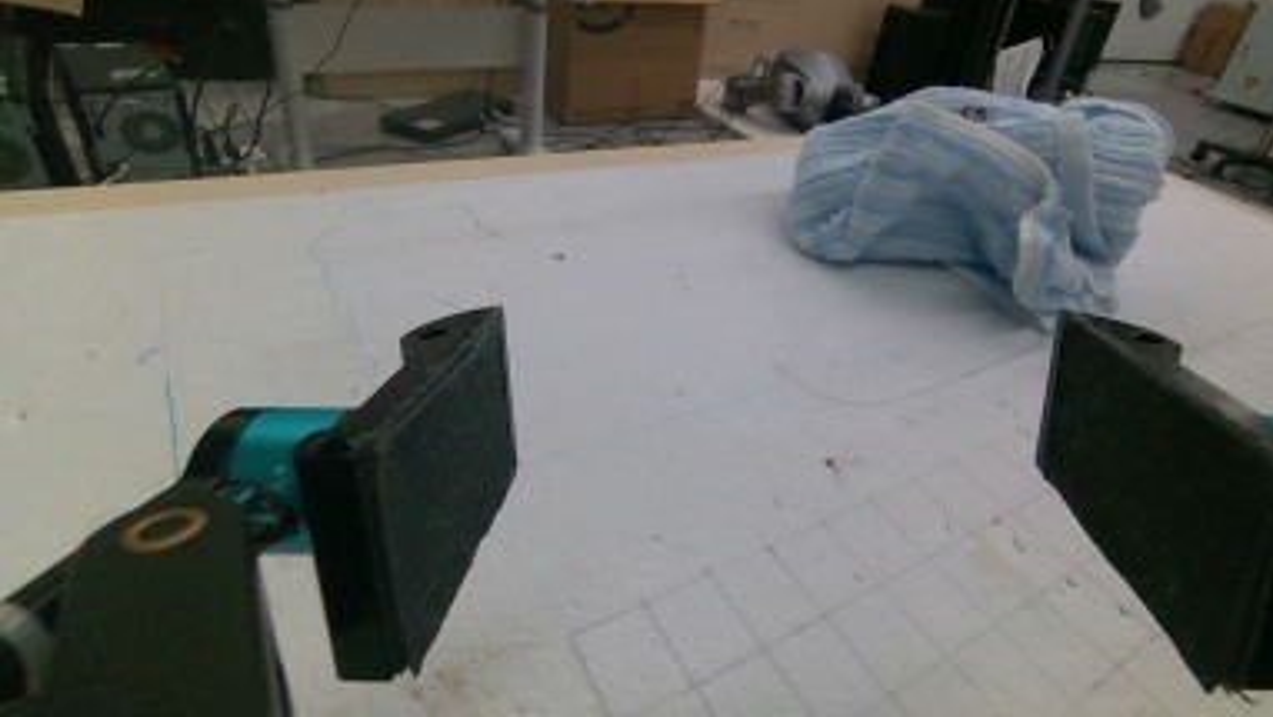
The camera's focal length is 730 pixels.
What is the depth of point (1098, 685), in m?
0.177
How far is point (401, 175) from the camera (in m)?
0.383
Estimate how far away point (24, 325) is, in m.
0.232
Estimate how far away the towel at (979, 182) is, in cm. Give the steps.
Real size ≈ 16.0 cm
Endpoints: (809, 138), (1138, 224)
Size in pixels = √((1138 - 809)² + (224 - 138)²) = 340 px
Depth = focal length · real size / size in pixels = 730 · 16.0 / 340 = 34.4 cm
